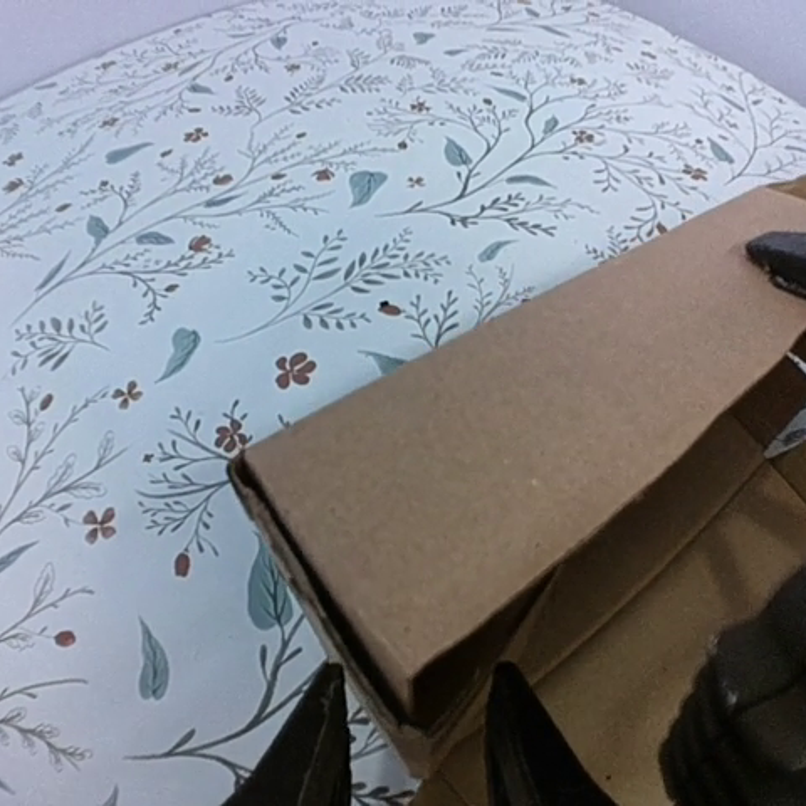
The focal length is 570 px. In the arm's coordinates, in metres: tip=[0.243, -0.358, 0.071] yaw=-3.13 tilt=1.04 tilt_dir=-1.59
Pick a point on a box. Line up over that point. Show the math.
Box: at (551, 496)
Where the gripper would land: (420, 691)
Gap right in the picture ≈ 0.015 m
Gap up in the picture ≈ 0.022 m
Picture right, in the arm's axes = (cos(yaw), sin(yaw)) = (cos(-3.13), sin(-3.13)) = (-1.000, -0.012)
Picture up, in the arm's axes = (-sin(yaw), cos(yaw)) = (0.012, -1.000)
Move = gap right × picture right + gap up × picture up = 0.015 × (-1.000, -0.012) + 0.022 × (0.012, -1.000) = (-0.015, -0.022) m
Goal = tip + move = (0.243, -0.358) + (-0.015, -0.022) = (0.228, -0.380) m
Distance to move = √((-0.015)² + (-0.022)²) = 0.027 m
Already lined up (within 0.02 m)? 0.027 ≥ 0.02, so no
